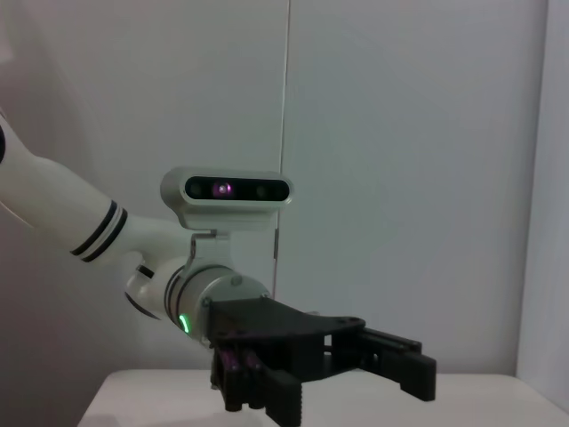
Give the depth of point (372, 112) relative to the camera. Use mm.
750mm
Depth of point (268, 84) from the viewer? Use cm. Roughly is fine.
72cm
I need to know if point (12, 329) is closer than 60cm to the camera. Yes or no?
no
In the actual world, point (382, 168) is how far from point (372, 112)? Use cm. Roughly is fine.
8cm
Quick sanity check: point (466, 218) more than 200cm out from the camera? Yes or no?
no
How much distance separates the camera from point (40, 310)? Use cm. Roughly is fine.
72cm
